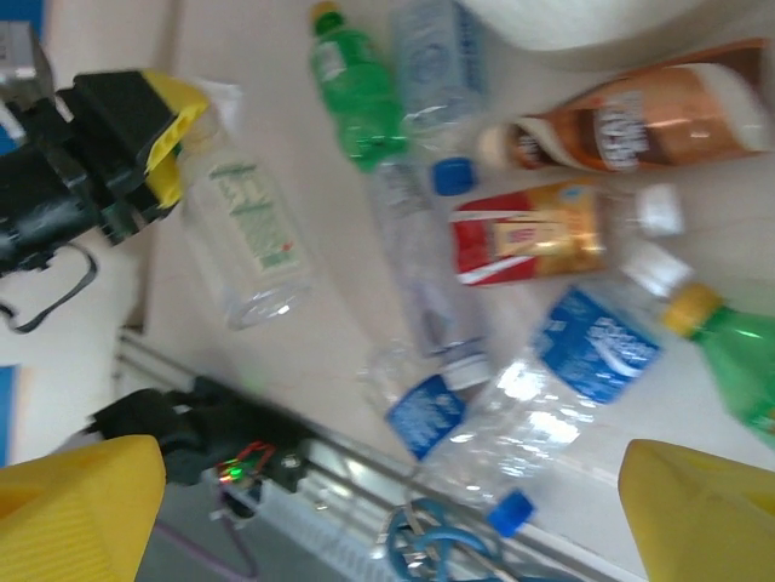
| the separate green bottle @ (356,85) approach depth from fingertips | 0.336 m |
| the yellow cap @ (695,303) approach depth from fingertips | 0.151 m |
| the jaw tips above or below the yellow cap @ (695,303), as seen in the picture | below |
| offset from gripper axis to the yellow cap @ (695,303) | right 0.160 m / down 0.045 m |
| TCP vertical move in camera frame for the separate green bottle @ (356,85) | up |
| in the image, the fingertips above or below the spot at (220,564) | above |
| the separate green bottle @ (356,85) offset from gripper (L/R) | left 0.027 m |
